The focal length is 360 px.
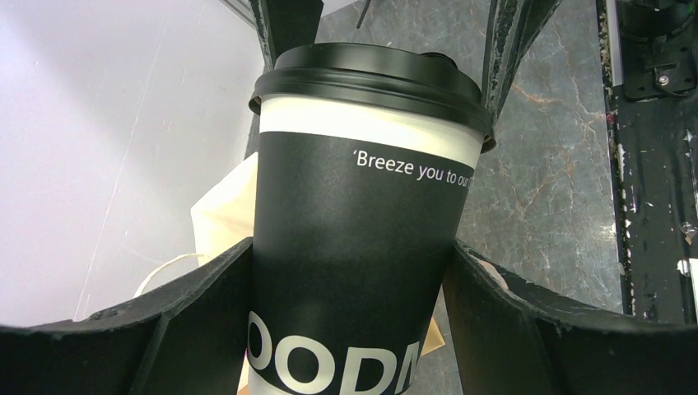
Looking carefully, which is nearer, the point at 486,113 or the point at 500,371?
the point at 500,371

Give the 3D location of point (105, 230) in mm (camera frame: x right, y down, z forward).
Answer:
(-446, 58, 631)

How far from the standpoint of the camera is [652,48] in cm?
41.6

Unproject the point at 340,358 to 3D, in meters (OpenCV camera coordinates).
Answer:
(-0.004, 0.048, 0.105)

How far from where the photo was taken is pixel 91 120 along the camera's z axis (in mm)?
623

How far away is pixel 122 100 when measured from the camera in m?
0.67

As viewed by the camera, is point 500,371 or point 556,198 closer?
point 500,371

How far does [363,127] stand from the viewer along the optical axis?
0.10 metres

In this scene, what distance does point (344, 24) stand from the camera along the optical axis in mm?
777

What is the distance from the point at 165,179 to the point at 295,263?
71.9 centimetres

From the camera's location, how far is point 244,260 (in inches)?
4.70

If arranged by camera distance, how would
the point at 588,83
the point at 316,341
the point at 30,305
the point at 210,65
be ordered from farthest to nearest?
the point at 210,65, the point at 30,305, the point at 588,83, the point at 316,341

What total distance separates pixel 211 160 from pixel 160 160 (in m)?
0.12

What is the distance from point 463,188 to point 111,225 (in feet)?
2.32

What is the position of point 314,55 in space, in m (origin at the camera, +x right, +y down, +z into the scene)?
(-0.012, -0.042, 0.104)

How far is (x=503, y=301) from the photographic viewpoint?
0.08 metres

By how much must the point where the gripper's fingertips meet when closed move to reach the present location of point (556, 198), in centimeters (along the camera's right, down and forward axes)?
(25.2, -1.9, 28.8)

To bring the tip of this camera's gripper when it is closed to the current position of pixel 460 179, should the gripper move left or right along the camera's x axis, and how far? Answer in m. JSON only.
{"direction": "right", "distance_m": 0.036}

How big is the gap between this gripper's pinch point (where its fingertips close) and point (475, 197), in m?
0.39

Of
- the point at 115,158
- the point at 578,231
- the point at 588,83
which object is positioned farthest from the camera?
the point at 115,158

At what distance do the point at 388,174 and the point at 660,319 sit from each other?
0.41 metres

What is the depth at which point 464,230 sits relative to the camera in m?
0.49

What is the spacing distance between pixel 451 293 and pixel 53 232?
0.69 meters

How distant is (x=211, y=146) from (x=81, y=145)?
0.811 ft

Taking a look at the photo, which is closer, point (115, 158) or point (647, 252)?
point (647, 252)

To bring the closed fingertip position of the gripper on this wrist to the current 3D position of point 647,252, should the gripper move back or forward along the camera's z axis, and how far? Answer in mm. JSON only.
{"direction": "forward", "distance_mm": 224}

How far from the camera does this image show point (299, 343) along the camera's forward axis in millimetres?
106
